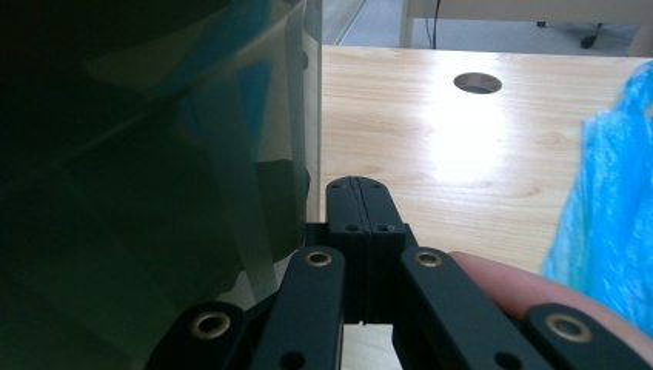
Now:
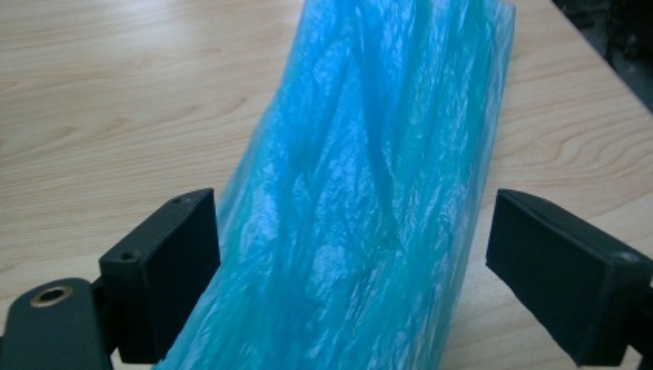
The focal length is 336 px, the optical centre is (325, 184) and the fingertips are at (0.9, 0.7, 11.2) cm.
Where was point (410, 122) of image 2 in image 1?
out of view
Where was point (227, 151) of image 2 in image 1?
[532, 231]
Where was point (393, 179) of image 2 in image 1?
out of view
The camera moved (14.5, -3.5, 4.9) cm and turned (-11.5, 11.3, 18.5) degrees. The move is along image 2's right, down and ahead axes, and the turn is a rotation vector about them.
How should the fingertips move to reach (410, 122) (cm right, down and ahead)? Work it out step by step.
Same point in image 1: out of view, so can't triangulate
Depth ≈ 17.5 cm
Right of the camera = (x − centre x) × depth / focal length = (410 − 325) × 17.5 / 336 = 4.4 cm
Down from the camera = (y − centre y) × depth / focal length = (122 − 184) × 17.5 / 336 = -3.2 cm
Offset = (right, down, depth) − fingertips = (4.4, -3.2, 17.5) − (0.9, 0.7, 11.2) = (3.5, -3.9, 6.3) cm
Would closing now pinch that exact spot? no
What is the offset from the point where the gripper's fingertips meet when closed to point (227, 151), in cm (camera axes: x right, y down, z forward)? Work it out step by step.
Same point in image 1: (532, 231)
Lens distortion: small
Without the rotation = (532, 231) rotated by (11.5, -11.3, -18.5) degrees = (445, 111)
Disparity in x = 445 − 227 = 218 px
Pixels from centre = 445 − 325 = 120 px
Depth = (focal length × move right − pixels from centre × move ahead) / disparity = (336 × 14.5 − 120 × 4.9) / 218 = (4872 − 588) / 218 = 4284 / 218 = 19.7 cm
Right of the camera = (x − centre x) × depth / focal length = (227 − 325) × 19.7 / 336 = -5.7 cm
Down from the camera = (y − centre y) × depth / focal length = (151 − 184) × 19.7 / 336 = -1.9 cm
Offset = (right, down, depth) − fingertips = (-5.7, -1.9, 19.7) − (0.9, 0.7, 11.2) = (-6.6, -2.6, 8.5) cm
Would closing now pinch that exact spot? no
